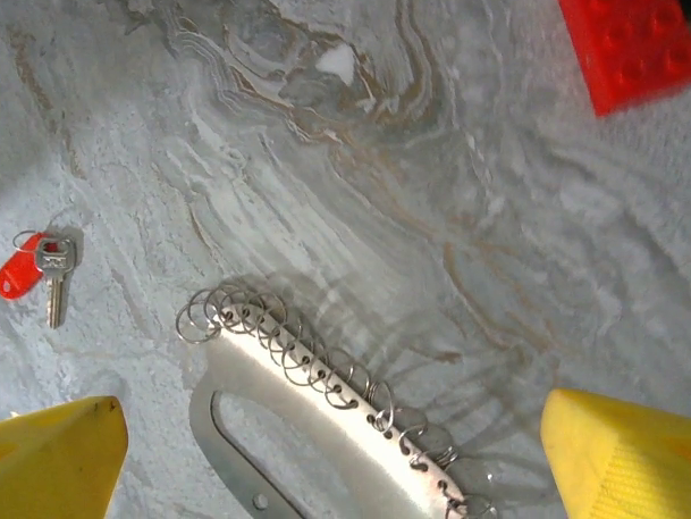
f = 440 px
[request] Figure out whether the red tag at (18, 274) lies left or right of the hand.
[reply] Left.
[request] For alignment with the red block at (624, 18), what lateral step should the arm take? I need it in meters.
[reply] 0.114 meters to the right.
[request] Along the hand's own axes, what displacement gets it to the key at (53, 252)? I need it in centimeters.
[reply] 16.2 centimeters to the left, 4.1 centimeters down, 16.2 centimeters forward.
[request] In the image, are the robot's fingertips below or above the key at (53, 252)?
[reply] Below.
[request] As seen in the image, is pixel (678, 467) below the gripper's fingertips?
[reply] Yep.
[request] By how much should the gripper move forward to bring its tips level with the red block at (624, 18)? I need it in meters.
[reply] 0.121 meters.
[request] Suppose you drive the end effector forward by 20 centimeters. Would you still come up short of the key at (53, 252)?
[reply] Nope.
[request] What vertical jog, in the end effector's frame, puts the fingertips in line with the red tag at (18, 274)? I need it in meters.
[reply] 0.055 meters down.
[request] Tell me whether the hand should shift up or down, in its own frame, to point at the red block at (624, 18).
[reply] Up.
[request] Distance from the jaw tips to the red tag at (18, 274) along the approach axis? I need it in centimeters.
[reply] 16.3 centimeters.
